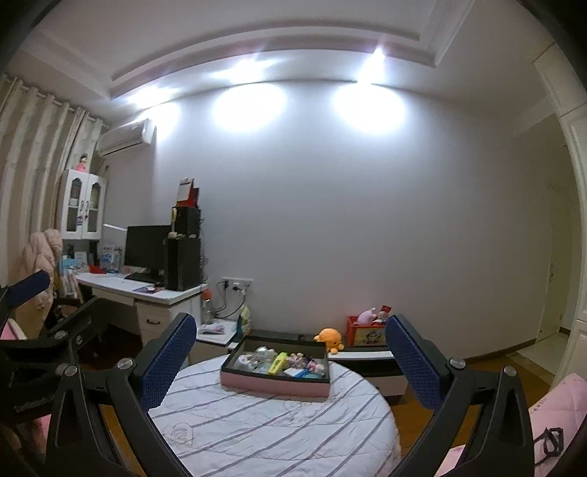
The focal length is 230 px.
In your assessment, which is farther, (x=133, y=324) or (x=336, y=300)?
(x=133, y=324)

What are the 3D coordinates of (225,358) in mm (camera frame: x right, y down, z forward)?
(-203, 340, 642)

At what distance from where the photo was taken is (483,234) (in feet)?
4.77

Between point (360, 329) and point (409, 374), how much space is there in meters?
1.44

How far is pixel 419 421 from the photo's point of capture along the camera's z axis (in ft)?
3.06

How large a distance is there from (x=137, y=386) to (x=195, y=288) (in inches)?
62.40

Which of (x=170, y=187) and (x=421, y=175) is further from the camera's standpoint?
(x=170, y=187)

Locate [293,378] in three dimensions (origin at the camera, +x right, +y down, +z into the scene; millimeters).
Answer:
(11, 301, 479)

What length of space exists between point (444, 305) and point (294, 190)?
1.54 metres

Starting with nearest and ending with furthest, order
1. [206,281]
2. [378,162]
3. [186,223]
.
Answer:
[186,223] → [378,162] → [206,281]

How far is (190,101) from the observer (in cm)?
172.6

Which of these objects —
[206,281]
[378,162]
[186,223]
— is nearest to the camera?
[186,223]

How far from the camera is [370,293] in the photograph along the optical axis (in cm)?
158.1

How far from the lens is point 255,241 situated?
165.8cm

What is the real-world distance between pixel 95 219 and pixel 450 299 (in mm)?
3519

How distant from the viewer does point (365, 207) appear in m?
1.57

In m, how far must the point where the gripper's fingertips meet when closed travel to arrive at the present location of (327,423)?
0.41

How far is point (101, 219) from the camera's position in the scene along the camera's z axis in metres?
1.84

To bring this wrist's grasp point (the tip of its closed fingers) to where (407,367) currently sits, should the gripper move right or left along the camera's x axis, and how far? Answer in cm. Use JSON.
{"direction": "right", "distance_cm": 5.6}

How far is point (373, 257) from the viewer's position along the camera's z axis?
157.5 cm

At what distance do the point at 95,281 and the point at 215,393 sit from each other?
163.8 centimetres

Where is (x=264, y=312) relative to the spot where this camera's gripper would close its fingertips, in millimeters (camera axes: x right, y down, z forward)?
(-186, 426, 1533)

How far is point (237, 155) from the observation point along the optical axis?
1.67 m

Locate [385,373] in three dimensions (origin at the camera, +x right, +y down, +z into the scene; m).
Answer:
(0.615, 0.774, 1.195)

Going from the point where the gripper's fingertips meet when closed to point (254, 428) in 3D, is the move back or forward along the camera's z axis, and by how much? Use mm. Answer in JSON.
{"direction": "forward", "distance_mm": 218}

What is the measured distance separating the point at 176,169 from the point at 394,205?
6.025 ft
